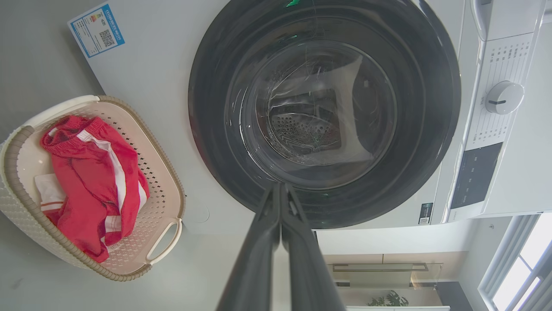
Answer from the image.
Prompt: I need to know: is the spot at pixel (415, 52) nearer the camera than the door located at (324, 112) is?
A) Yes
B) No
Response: A) Yes

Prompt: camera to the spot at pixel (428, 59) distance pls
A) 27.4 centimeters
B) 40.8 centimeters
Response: A) 27.4 centimeters

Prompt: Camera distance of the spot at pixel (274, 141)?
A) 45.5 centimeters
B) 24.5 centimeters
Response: A) 45.5 centimeters

